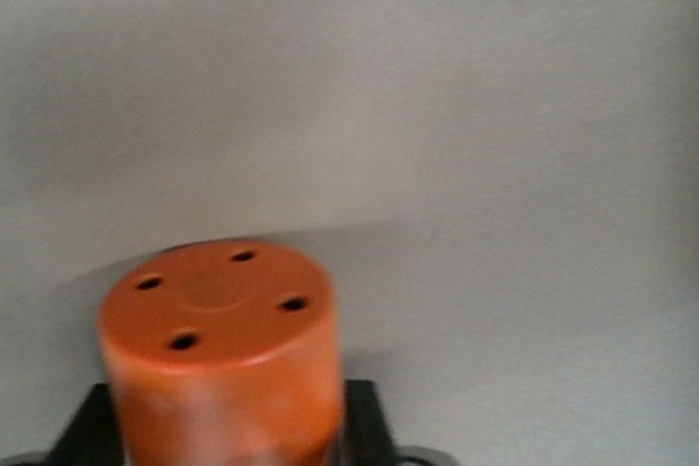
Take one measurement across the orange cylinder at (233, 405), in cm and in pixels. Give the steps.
Actual span ≈ 4.3 cm
Endpoints: (118, 417), (341, 395)
Span in the image = √((341 - 118)² + (417 - 395)²) = 224 px
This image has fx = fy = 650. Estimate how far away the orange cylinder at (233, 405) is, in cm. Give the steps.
Distance from the camera = focal length · actual span / span in the image = 650 · 4.3 / 224 = 12.5 cm
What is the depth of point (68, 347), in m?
0.15
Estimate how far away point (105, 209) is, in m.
0.14
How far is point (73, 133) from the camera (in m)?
0.13
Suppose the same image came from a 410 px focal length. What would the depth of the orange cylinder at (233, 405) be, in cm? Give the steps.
Distance from the camera = focal length · actual span / span in the image = 410 · 4.3 / 224 = 7.9 cm
